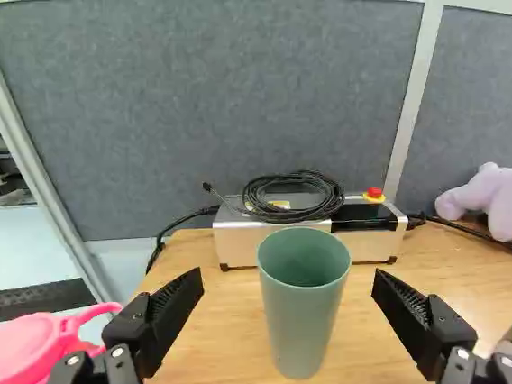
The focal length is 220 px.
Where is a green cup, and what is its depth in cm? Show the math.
Pixel: (303, 260)
Opposite edges: (298, 227), (319, 366)
Size in the image = sqrt((319 - 298)^2 + (366 - 227)^2) = 141 px
Real size: about 16.0 cm
Depth = focal length * real size / size in the image = 220 * 16.0 / 141 = 25.0 cm
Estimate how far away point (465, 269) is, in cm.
41.3
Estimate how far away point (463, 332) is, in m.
0.109
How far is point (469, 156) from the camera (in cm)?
55.8
